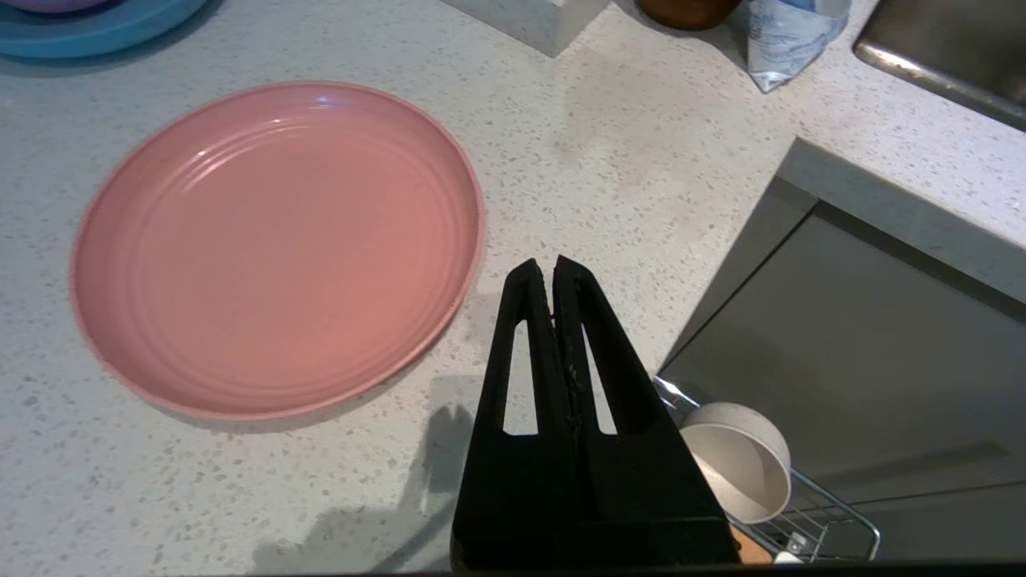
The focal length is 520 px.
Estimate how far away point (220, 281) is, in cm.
28.1
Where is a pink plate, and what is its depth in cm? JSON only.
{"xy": [273, 249], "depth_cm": 29.0}
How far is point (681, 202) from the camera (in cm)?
31.6
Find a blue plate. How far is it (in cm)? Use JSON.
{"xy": [87, 25], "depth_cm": 34.7}
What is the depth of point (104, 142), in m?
0.332
